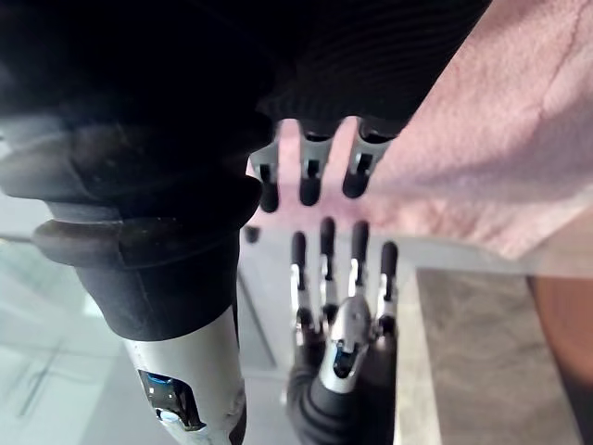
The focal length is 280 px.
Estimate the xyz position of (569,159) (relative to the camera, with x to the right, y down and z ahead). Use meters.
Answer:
(0.207, -0.056, 0.206)

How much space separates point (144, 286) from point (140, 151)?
0.028 metres

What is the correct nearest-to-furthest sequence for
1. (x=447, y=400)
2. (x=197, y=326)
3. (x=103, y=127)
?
(x=103, y=127), (x=197, y=326), (x=447, y=400)

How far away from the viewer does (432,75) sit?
0.075 m

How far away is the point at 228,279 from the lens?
70 millimetres

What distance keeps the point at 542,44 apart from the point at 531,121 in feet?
0.153

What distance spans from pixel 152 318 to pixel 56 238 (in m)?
0.024

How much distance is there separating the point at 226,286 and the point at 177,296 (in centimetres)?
1.3

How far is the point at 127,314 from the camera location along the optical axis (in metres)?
0.062

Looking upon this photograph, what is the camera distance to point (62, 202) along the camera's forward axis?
50mm

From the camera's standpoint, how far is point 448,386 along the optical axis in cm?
35.0

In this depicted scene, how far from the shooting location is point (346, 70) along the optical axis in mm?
69

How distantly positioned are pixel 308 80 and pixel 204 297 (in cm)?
5.8

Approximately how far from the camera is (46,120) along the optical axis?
0.042 meters

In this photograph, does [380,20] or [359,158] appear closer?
[380,20]

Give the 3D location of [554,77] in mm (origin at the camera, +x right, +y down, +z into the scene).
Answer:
(163, -97, 169)

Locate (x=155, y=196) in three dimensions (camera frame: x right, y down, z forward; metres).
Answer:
(-0.024, -0.007, 0.051)

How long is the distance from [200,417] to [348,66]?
104 mm

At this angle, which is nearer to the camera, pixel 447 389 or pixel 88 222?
pixel 88 222

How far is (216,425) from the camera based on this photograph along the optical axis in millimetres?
87

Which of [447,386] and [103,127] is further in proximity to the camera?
[447,386]

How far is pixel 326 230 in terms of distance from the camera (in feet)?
0.825

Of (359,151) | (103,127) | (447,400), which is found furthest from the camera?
(447,400)
